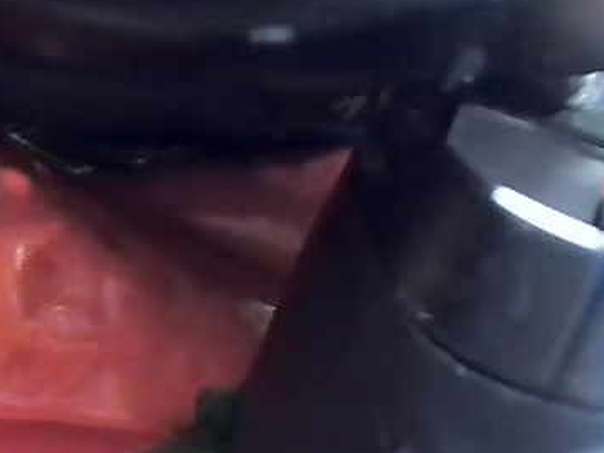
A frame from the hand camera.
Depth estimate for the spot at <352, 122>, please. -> ~0.063 m
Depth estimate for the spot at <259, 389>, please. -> ~0.060 m
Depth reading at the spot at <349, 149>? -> ~0.065 m
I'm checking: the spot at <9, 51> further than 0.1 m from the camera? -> nope
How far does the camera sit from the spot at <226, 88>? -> ~0.057 m
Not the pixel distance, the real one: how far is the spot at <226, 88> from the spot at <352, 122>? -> ~0.016 m
